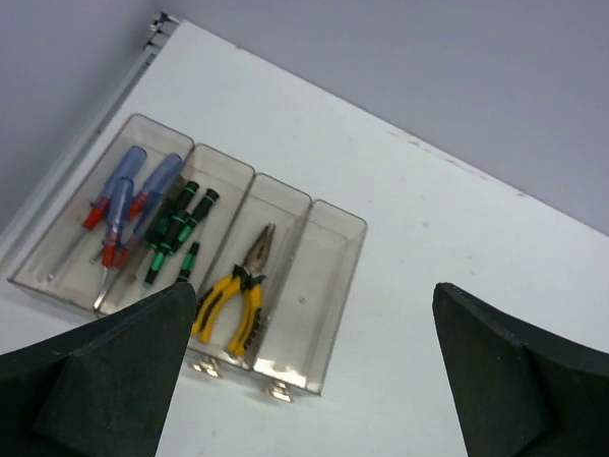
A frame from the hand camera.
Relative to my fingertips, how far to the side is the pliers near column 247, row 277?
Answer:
Left by 88mm
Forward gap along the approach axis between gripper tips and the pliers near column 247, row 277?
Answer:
185mm
